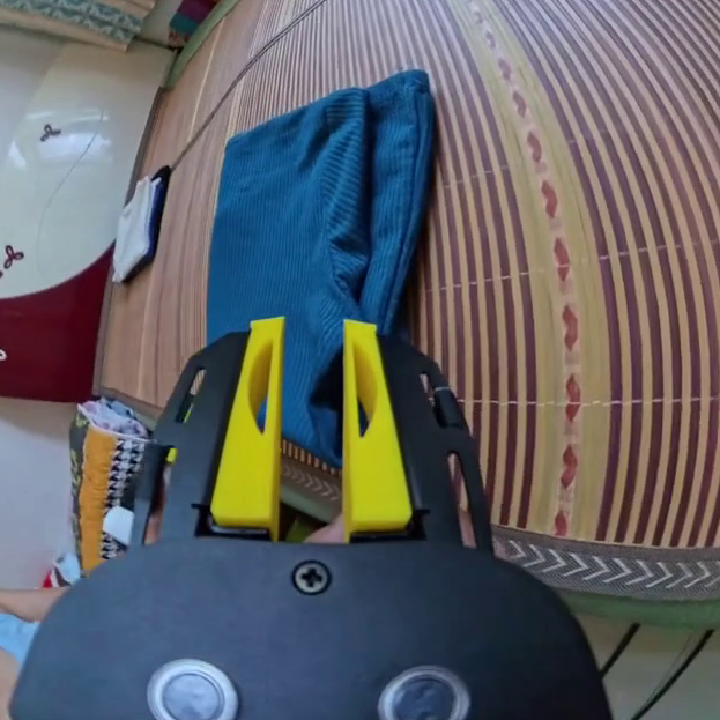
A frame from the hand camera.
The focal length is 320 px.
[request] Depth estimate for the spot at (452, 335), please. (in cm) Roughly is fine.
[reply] That's 28cm.
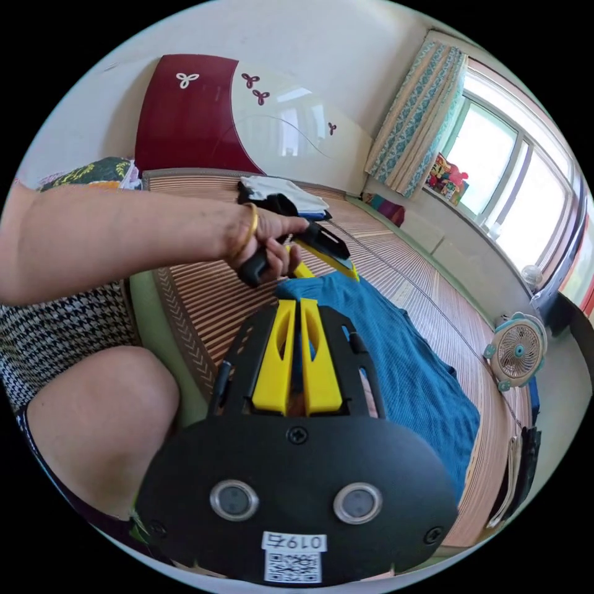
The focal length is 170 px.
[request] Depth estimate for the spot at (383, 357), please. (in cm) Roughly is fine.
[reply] That's 37cm.
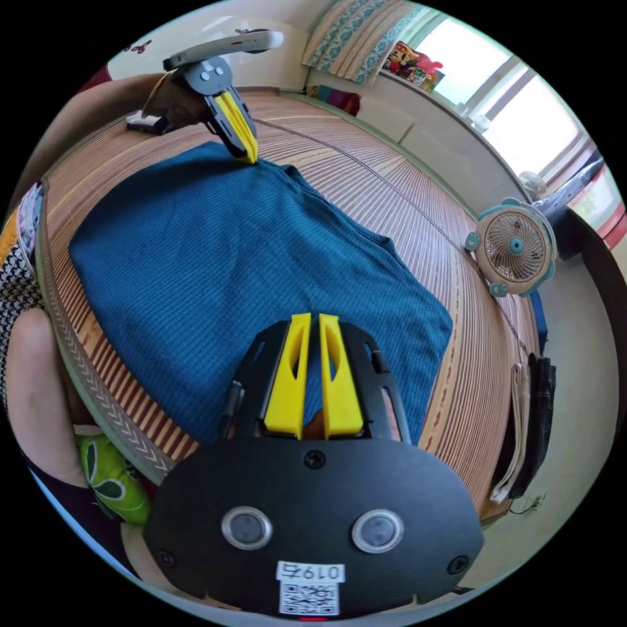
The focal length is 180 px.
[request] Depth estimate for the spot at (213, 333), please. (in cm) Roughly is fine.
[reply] That's 19cm.
